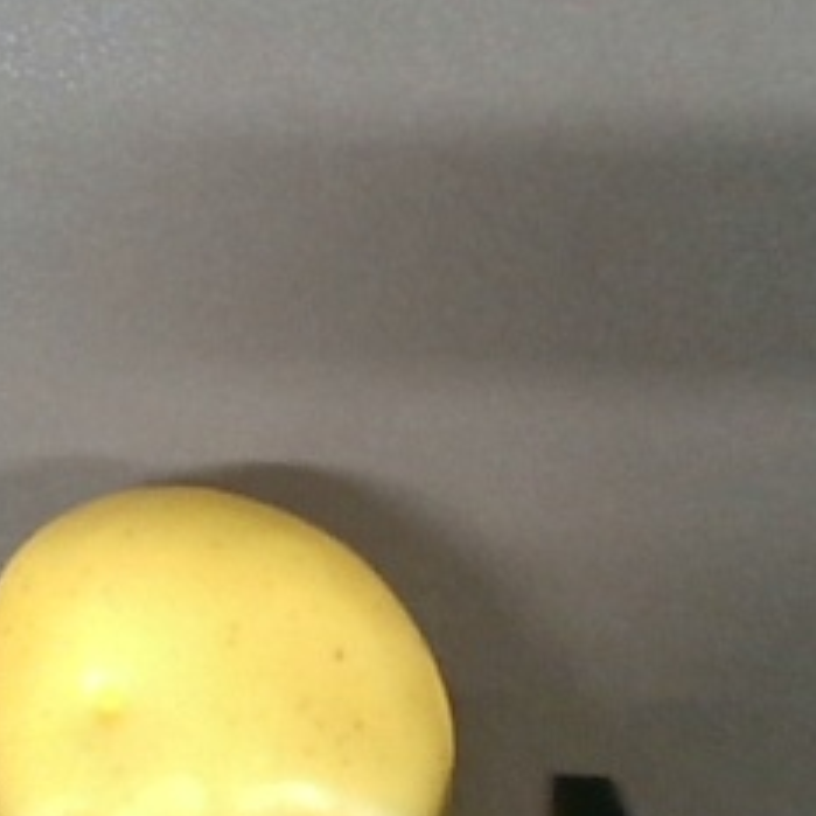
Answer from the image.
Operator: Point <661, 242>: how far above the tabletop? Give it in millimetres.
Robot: ~0 millimeters
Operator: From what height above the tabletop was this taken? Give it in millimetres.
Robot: ~160 millimeters
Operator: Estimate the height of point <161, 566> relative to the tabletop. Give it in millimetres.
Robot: ~30 millimeters
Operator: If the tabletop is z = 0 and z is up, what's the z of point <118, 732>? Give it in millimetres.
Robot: ~40 millimeters
